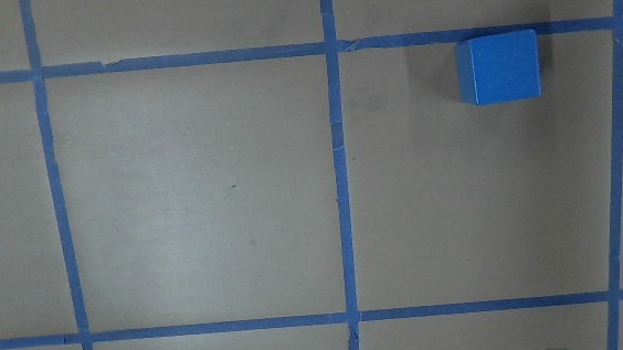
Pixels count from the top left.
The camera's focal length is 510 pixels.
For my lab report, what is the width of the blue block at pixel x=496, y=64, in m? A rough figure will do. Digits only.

0.06

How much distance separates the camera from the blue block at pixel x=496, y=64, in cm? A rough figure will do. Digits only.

38

